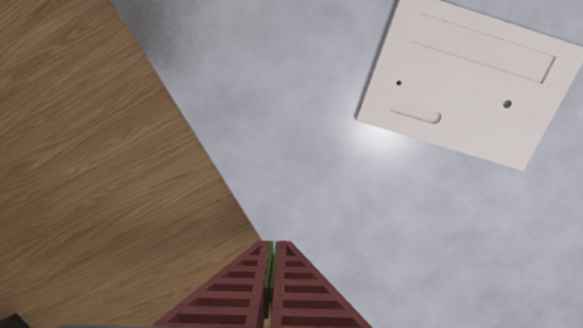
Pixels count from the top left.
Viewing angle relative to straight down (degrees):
18
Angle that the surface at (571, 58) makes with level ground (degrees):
0
